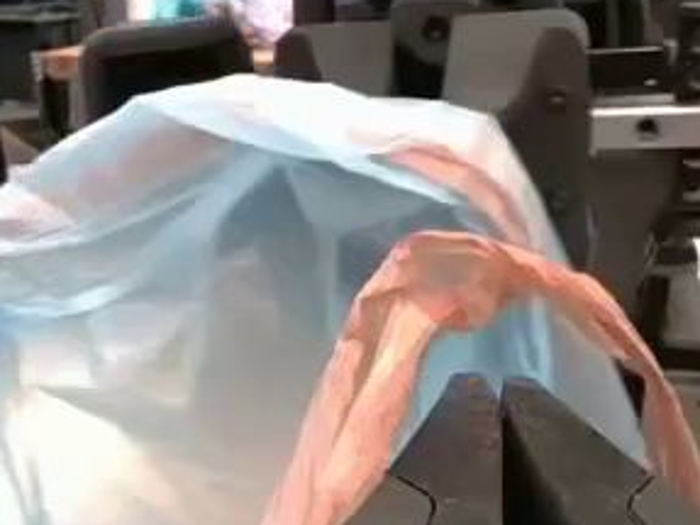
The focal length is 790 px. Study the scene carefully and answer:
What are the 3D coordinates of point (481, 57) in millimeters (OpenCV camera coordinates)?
(28, -43, 165)

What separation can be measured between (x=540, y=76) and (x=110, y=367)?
4.17 inches

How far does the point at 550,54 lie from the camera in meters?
0.163

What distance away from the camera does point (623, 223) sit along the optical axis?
199 millimetres

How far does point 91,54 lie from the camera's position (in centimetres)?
20.7

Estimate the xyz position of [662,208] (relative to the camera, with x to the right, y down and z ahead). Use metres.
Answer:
(0.080, -0.014, 0.195)

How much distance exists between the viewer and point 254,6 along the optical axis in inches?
95.71

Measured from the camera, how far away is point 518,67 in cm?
16.1

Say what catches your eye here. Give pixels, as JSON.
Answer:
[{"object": "pale-blue film", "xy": [113, 321]}]

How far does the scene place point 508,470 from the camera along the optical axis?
8.4 centimetres

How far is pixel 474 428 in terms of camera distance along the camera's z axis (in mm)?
85

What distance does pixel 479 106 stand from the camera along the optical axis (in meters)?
0.159
